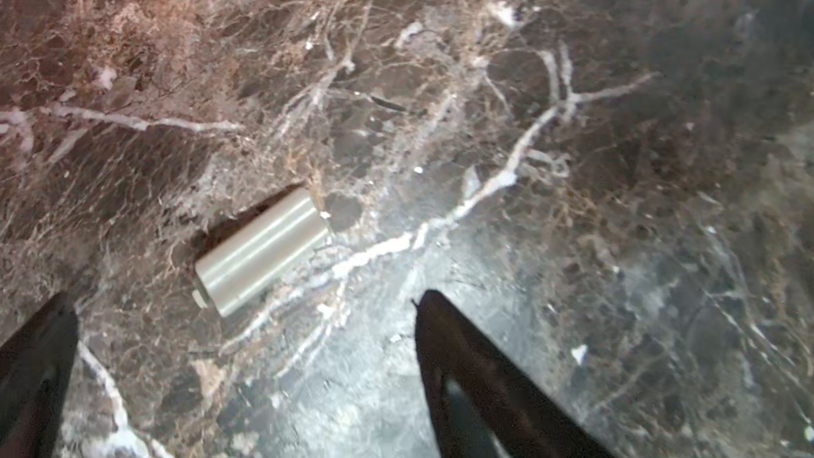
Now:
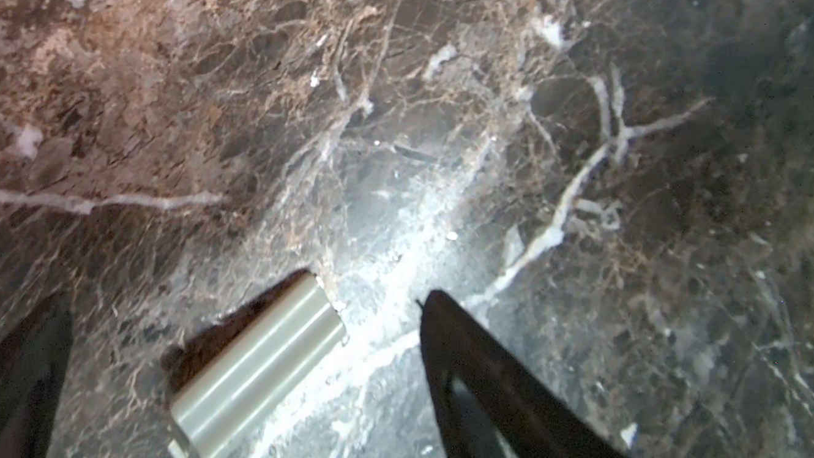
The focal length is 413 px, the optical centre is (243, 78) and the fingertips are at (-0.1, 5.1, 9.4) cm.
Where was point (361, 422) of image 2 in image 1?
[341, 308]
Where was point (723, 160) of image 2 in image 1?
[669, 127]
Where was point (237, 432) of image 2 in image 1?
[244, 295]
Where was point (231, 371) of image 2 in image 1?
[240, 250]
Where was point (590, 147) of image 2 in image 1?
[541, 107]
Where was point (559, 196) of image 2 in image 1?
[512, 145]
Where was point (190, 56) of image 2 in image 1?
[218, 24]
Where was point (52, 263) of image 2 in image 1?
[118, 162]
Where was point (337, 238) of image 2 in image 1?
[324, 163]
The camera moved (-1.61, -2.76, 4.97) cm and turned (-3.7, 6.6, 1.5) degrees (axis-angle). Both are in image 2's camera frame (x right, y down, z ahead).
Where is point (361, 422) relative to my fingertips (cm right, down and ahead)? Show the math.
In image 1: (341, 308)
Lens distortion: small
Without the rotation = (341, 308) rotated by (3.7, -6.6, -1.5) degrees = (295, 268)
Shift in y = 268 - 422 = -154 px
Pixels from centre = 268 - 78 = 190 px
Depth = (focal length · move down - pixels from centre · move ahead) / shift = (413 · (-2.76) - 190 · 4.97) / (-154) = (-1139.88 - 944.3) / (-154) = -2084.18 / (-154) = 13.5 cm
Right of the camera ≈ 3.9 cm
Down from the camera ≈ 10.6 cm
Offset = (right, down, depth) - fingertips = (3.9, 10.6, 13.5) - (-0.1, 5.1, 9.4) = (4.0, 5.5, 4.1) cm
Between the fingers? no
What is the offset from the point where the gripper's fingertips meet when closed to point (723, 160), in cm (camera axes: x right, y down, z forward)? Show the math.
In image 1: (669, 127)
Lens distortion: small
Without the rotation = (669, 127) rotated by (3.7, -6.6, -1.5) degrees = (580, 87)
Shift in x = 580 - 723 = -143 px
Pixels from centre = 580 - 243 = 337 px
Depth = (focal length · move right - pixels from centre · move ahead) / shift = (413 · (-1.61) - 337 · 4.97) / (-143) = (-664.93 - 1674.89) / (-143) = -2339.82 / (-143) = 16.4 cm
Right of the camera ≈ 19.1 cm
Down from the camera ≈ 3.1 cm
Offset = (right, down, depth) - fingertips = (19.1, 3.1, 16.4) - (-0.1, 5.1, 9.4) = (19.2, -2.0, 7.0) cm
Between the fingers? no
